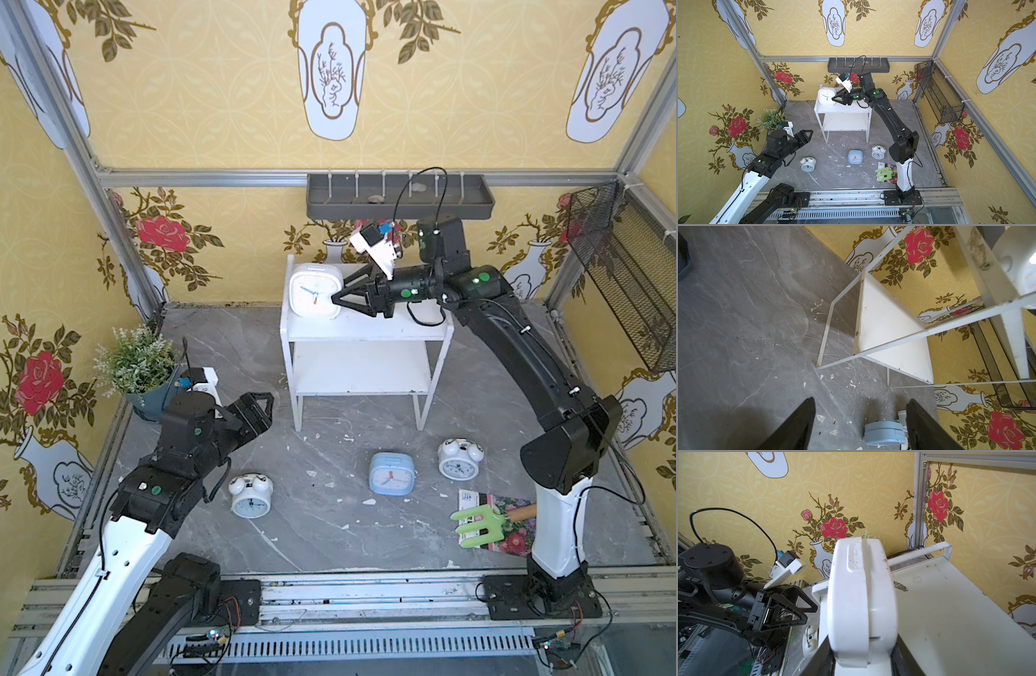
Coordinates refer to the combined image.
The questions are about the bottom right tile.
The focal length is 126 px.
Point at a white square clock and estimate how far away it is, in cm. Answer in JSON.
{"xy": [861, 603], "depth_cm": 6.7}
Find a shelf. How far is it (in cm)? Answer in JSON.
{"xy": [949, 607], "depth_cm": 14.1}
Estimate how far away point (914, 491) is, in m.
0.598
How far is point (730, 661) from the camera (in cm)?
50.5
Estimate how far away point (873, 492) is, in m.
0.567
